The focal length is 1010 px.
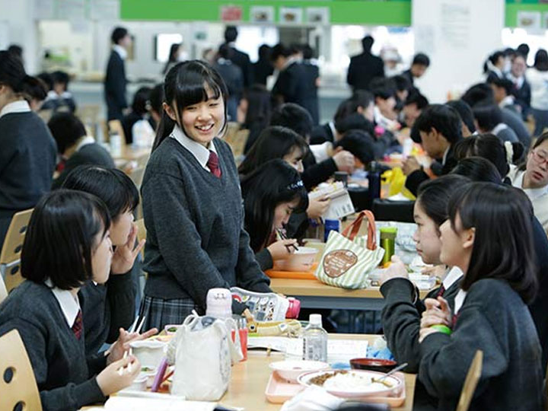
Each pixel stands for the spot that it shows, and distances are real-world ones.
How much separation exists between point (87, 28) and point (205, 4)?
1434 mm

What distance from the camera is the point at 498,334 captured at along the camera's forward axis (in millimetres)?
2191

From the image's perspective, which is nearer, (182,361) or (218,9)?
(182,361)

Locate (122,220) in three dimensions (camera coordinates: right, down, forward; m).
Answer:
(-0.42, 0.04, 2.82)

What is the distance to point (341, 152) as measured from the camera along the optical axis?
17.5ft

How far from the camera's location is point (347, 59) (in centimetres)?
1269

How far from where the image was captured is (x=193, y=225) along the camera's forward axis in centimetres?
289

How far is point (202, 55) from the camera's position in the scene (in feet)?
40.0

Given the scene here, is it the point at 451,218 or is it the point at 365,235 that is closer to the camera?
the point at 451,218

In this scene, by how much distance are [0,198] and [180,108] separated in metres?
2.05

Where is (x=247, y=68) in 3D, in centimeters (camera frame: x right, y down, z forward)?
(-30, -155, 1144)

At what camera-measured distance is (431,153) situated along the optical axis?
5.33 m

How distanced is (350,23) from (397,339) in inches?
368

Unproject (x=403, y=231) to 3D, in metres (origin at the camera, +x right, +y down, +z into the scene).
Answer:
(0.54, 0.11, 4.21)

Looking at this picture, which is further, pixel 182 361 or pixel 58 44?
pixel 58 44

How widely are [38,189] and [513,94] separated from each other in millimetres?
5870

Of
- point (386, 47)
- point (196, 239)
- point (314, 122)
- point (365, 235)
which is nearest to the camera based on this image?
point (196, 239)

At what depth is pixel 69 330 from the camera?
2.40 m

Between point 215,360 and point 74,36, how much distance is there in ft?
36.4

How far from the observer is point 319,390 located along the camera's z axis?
2152mm

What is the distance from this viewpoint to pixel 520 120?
7423 mm

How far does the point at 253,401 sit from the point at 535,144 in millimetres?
2377

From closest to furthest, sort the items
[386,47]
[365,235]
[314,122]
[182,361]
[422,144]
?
[182,361], [365,235], [422,144], [314,122], [386,47]
